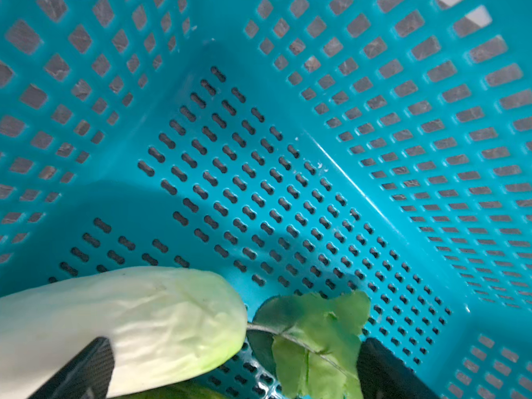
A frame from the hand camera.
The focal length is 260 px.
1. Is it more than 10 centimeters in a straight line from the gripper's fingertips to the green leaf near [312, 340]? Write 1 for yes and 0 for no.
0
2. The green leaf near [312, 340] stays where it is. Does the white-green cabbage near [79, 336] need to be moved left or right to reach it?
Right
